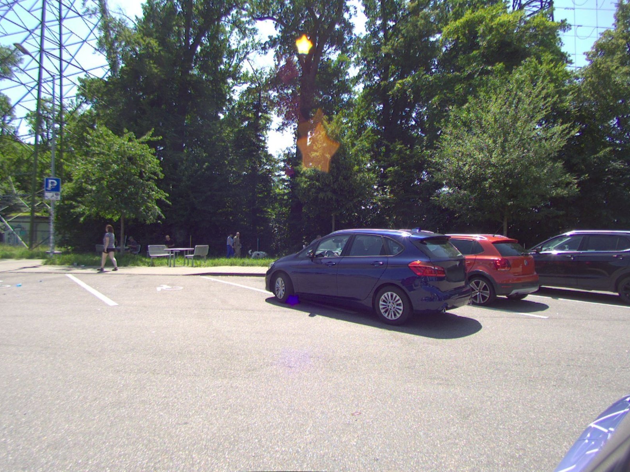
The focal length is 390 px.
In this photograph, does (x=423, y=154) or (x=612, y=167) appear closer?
(x=612, y=167)

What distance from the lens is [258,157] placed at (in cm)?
2607

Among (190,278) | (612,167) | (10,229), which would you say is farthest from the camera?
(10,229)

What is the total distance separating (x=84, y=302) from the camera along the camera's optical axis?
303 inches

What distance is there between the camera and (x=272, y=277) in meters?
8.55

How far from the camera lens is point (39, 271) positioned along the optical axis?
43.7 feet

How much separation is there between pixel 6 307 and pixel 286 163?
22.5 meters

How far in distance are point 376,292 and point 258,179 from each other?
21.4 meters

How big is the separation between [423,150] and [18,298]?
2434cm

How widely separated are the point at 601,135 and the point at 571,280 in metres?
16.6

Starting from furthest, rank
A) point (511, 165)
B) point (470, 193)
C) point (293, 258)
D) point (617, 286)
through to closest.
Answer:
point (470, 193) → point (511, 165) → point (617, 286) → point (293, 258)

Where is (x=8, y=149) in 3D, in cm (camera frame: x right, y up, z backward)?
(-4038, 1102, -4878)

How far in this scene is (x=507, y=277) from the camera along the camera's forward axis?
825 cm

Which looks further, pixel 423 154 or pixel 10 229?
pixel 10 229

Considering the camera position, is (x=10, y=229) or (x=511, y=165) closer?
(x=511, y=165)

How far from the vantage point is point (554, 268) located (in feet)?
33.0

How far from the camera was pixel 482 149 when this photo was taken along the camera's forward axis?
17.7 meters

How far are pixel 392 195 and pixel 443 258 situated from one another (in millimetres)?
20460

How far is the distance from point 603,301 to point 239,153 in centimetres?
2167

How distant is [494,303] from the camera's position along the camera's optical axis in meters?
8.63

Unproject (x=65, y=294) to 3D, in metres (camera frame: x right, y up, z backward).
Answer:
(-5.74, -1.31, -8.65)

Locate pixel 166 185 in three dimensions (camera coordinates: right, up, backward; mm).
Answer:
(-9946, 3257, -25508)

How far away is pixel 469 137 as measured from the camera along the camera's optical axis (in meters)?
18.0
